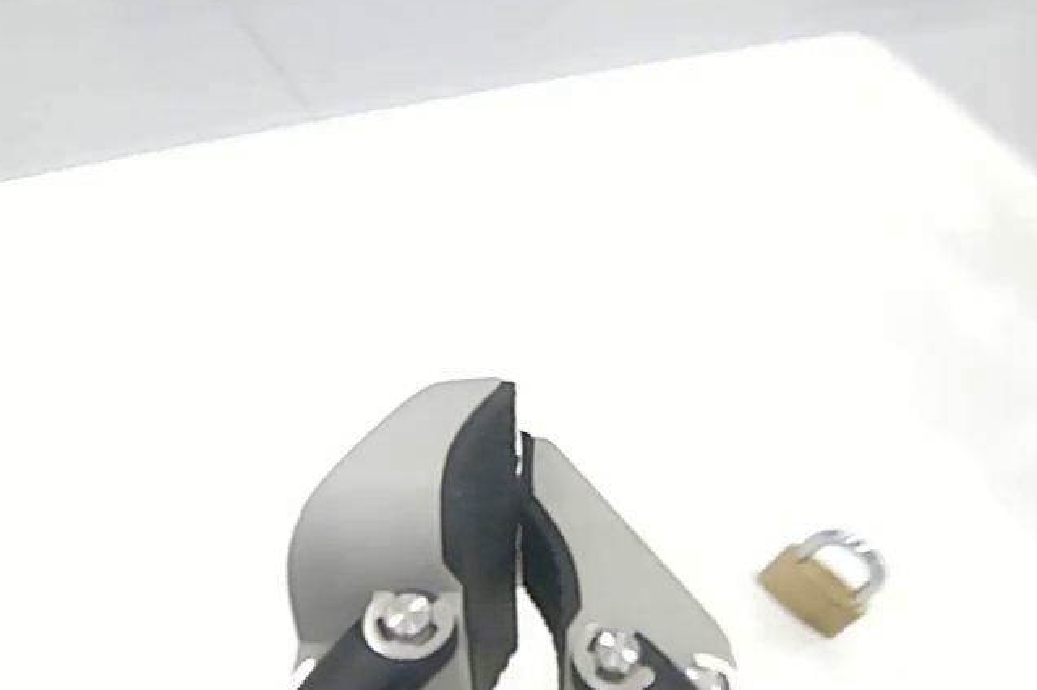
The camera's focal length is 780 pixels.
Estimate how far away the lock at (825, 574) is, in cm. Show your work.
Physical span ~ 4.3 cm
Endpoints: (795, 544), (864, 613)
Apparent span = sqrt((864 - 795)**2 + (613 - 544)**2) = 98 px
Depth = focal length * physical span / apparent span = 780 * 4.3 / 98 = 34.2 cm
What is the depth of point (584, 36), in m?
1.795
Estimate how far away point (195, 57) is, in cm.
146.6
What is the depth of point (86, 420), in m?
0.354
